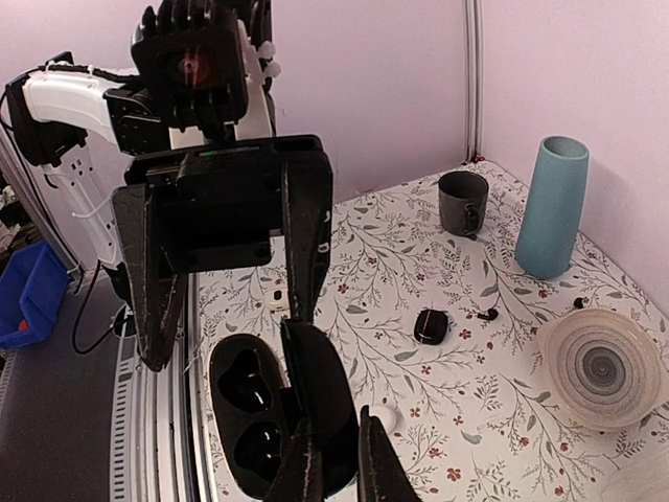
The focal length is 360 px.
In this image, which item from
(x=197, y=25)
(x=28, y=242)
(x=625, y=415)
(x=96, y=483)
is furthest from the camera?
(x=28, y=242)

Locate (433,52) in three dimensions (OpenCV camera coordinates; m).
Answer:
(0.209, -0.420, 0.668)

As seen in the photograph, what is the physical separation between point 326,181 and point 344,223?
548 millimetres

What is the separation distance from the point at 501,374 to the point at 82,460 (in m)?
0.624

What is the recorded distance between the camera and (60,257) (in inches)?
26.56

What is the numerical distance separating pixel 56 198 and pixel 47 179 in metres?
0.340

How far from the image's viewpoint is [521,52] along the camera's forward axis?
55.4cm

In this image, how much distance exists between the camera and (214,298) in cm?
60.2

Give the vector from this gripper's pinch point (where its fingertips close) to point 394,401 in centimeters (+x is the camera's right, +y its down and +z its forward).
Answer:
(7.2, 13.9, 32.4)

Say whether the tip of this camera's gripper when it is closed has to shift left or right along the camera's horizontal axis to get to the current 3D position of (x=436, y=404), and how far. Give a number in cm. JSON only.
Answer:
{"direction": "right", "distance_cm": 12.3}

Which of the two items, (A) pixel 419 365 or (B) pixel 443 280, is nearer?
(A) pixel 419 365

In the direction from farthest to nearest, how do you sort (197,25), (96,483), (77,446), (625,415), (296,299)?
(77,446)
(96,483)
(625,415)
(296,299)
(197,25)

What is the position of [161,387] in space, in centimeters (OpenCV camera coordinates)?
(-26.7, 21.2, 47.5)

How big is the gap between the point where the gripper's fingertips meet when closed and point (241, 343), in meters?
0.040

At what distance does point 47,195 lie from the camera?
1.956ft

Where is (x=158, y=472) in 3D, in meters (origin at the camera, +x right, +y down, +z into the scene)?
(-0.238, 0.300, 0.374)

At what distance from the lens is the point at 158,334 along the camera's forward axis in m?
0.125

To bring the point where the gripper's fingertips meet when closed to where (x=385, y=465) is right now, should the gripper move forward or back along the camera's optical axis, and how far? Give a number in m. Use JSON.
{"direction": "back", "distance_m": 0.027}

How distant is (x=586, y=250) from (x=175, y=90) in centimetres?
66.3

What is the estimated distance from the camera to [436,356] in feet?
1.491

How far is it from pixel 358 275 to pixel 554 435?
0.387 meters

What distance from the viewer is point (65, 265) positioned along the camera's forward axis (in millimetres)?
690

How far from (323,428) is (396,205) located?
656 mm

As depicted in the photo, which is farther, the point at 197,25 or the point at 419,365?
the point at 419,365

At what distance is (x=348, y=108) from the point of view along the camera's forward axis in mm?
699

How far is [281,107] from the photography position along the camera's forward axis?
65.8 centimetres
